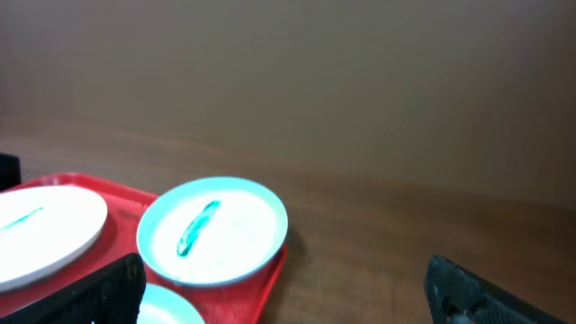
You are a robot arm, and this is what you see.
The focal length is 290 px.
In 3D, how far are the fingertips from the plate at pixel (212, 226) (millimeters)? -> 312 mm
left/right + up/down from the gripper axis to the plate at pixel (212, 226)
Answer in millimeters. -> 98 mm to the left, then 168 mm down
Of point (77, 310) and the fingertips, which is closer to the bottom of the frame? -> point (77, 310)
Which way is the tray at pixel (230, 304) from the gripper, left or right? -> left
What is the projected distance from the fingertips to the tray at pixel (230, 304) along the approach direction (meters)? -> 0.134 m
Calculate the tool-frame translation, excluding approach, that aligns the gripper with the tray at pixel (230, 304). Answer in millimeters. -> 56 mm to the left, then 182 mm down
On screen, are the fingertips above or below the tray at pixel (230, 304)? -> above
